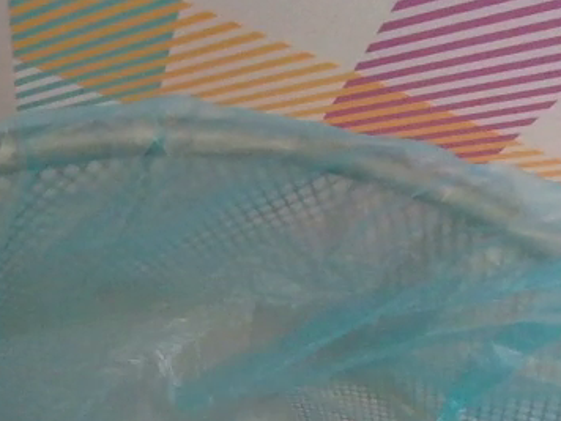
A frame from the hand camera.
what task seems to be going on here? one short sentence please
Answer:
it looks like the camera is being held close to a lined mesh container, maybe to put something in it or take something out.
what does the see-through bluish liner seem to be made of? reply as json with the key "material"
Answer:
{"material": "thin plastic"}
How far is the bin at 199,160 from me, looking through this camera?
Answer:
5.0 inches.
farther from camera: the spot at pixel 73,85 than the spot at pixel 158,182? Yes or no?
Answer:
Yes.
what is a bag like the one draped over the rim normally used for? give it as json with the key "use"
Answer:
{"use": "lining a bin to hold rubbish"}
Give the depth of the spot at pixel 41,137 relative to the camera.
Answer:
4.3 inches.
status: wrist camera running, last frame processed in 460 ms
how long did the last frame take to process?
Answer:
460 ms
Are the camera and the spot at pixel 254,289 more than 20 inches apart? Yes or no?
Answer:
No.
